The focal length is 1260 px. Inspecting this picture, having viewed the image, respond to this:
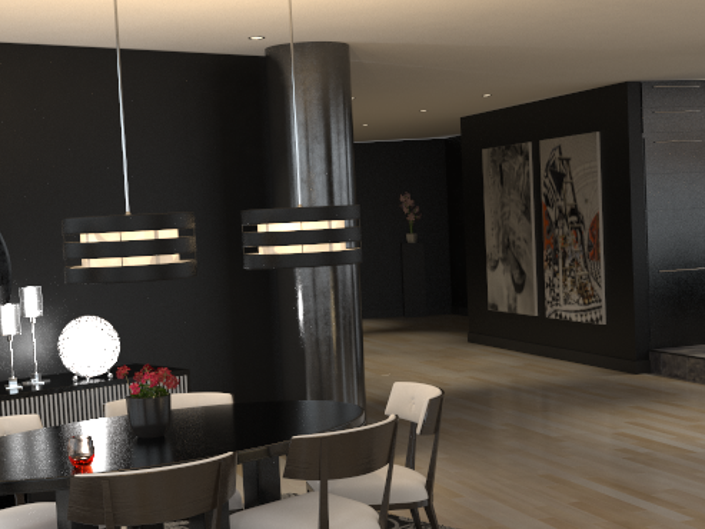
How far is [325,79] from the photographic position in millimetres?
8061

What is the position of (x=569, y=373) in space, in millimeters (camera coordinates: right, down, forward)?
(2085, 1055, 12192)

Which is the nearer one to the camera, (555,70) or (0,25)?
(0,25)

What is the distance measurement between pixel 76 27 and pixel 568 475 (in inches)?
153

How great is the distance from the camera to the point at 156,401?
16.6 ft

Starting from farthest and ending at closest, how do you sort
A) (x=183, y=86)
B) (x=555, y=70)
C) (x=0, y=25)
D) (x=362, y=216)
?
(x=362, y=216) > (x=555, y=70) > (x=183, y=86) > (x=0, y=25)

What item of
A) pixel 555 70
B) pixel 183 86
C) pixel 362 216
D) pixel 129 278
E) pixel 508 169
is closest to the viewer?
pixel 129 278

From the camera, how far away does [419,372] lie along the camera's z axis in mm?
12810

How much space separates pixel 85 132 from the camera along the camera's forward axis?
767cm

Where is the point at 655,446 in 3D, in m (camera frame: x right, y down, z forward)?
(2.00, 1.21, 8.41)

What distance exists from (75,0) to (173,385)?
214cm

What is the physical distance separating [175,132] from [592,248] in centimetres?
567

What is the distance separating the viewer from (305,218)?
213 inches

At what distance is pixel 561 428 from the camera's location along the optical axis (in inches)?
364

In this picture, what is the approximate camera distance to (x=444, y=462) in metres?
8.18

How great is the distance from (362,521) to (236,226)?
12.1 ft

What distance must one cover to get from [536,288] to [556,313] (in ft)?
1.81

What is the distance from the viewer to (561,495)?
7115mm

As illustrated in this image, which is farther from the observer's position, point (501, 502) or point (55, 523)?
point (501, 502)

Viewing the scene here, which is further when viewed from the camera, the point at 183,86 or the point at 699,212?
the point at 699,212

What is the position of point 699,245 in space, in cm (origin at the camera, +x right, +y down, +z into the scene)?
(329, -18, 1212)

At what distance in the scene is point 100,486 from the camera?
4.21 m

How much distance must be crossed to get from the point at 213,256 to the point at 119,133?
1.04 metres
